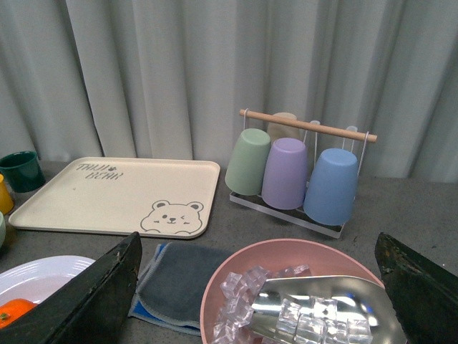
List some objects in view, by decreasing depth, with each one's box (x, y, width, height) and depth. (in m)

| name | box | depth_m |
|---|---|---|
| green cup | [0, 151, 45, 42] | 0.618 |
| cream bear tray | [9, 158, 211, 81] | 0.612 |
| yellow cup | [0, 174, 14, 40] | 0.573 |
| cup drying rack | [229, 108, 148, 131] | 0.530 |
| green cup | [225, 128, 46, 68] | 0.510 |
| purple cup | [261, 138, 46, 72] | 0.468 |
| blue cup | [303, 148, 55, 78] | 0.430 |
| white plate | [0, 256, 94, 49] | 0.401 |
| pink bowl | [200, 239, 184, 105] | 0.363 |
| clear ice cube | [243, 266, 27, 29] | 0.331 |
| clear ice cube | [220, 272, 28, 27] | 0.324 |
| clear ice cube | [220, 297, 33, 31] | 0.301 |
| clear ice cube | [311, 297, 27, 23] | 0.287 |
| clear ice cube | [276, 298, 25, 37] | 0.282 |

